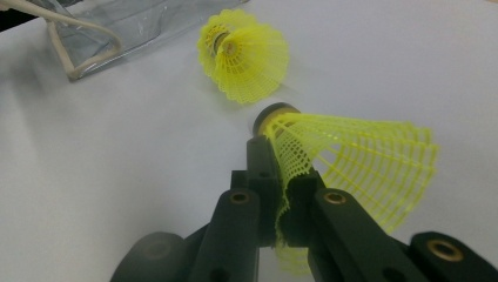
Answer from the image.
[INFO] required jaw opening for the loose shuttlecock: 0.082 m.
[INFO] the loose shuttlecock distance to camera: 0.235 m.
